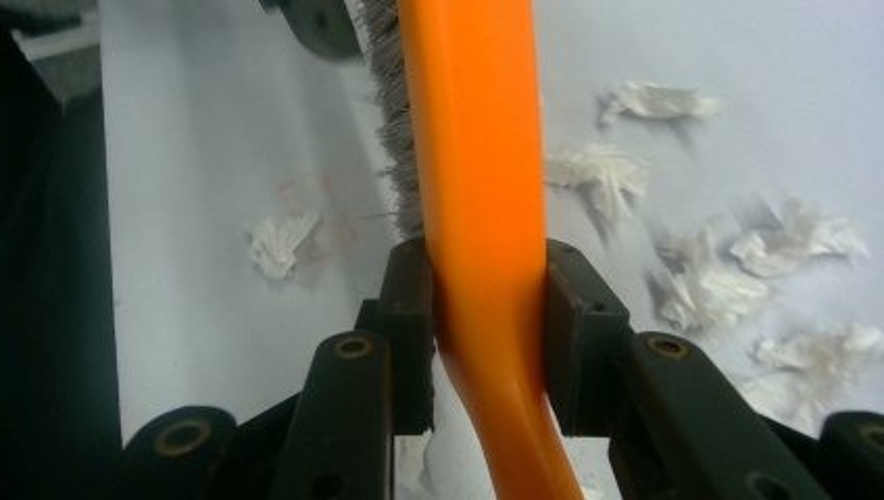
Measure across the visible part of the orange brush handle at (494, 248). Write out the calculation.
True span: about 2.3 cm
Edge pixels: (430, 255), (544, 243)
Span in pixels = sqrt((544 - 430)^2 + (255 - 243)^2) = 115 px
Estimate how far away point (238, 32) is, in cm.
25.6
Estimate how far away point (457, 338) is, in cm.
9.1
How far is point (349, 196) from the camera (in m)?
0.221
